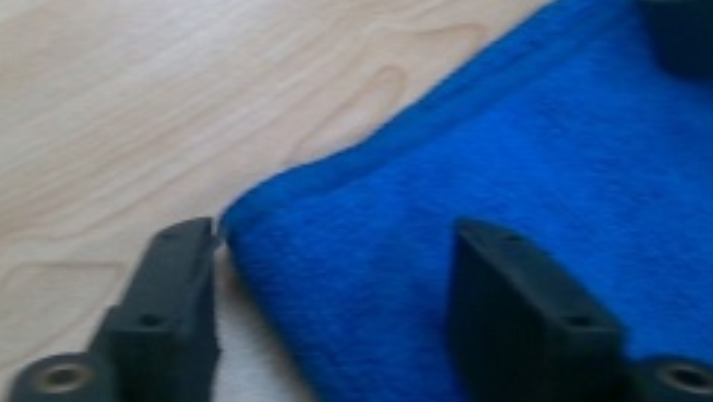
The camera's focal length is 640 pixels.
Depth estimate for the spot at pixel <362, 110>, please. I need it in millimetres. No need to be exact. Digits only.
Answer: 138
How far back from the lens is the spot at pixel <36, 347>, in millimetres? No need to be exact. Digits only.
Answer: 100
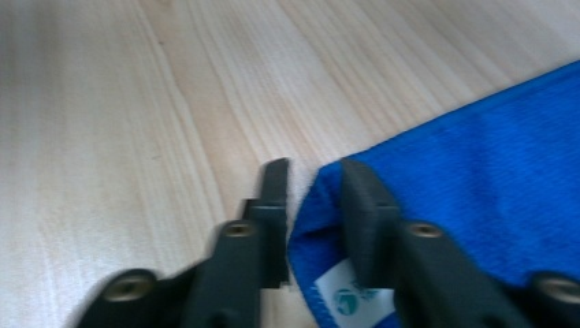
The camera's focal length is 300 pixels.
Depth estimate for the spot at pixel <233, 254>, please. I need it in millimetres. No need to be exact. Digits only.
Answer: 61
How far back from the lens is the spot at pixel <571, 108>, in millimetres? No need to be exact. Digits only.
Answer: 131
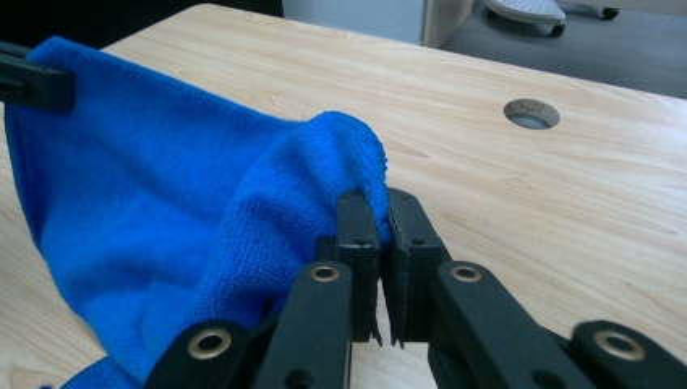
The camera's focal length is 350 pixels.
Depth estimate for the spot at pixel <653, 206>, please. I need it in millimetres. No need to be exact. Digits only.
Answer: 253
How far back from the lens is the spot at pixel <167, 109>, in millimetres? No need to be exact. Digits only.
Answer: 189
